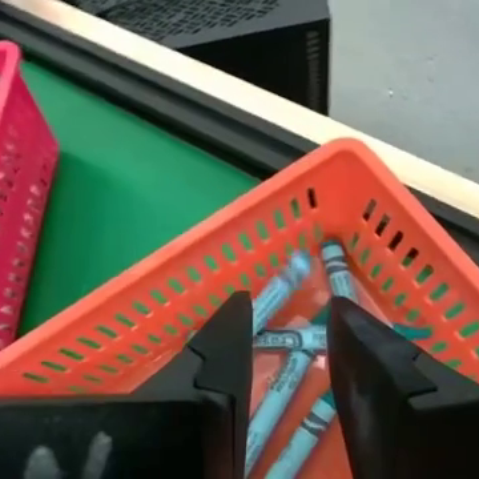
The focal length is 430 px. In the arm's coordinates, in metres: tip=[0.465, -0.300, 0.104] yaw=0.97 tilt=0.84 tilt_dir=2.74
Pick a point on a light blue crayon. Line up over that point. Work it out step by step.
Light blue crayon: pixel (316, 423)
Going straight down, the gripper lands at: (314, 359)
Error right in the picture ≈ -0.001 m
Error up in the picture ≈ -0.021 m
Picture right, in the arm's axes = (cos(yaw), sin(yaw)) = (cos(0.97), sin(0.97)) = (0.565, 0.825)
Picture up, in the arm's axes = (-sin(yaw), cos(yaw)) = (-0.825, 0.565)
Move = error right × picture right + error up × picture up = -0.001 × (0.565, 0.825) + (-0.021) × (-0.825, 0.565) = (0.017, -0.013) m
Goal = tip + move = (0.465, -0.300) + (0.017, -0.013) = (0.482, -0.313) m
Length of the move = √(0.017² + (-0.013)²) = 0.021 m
Lined up already (within 0.02 m)? 0.021 ≥ 0.02, so no
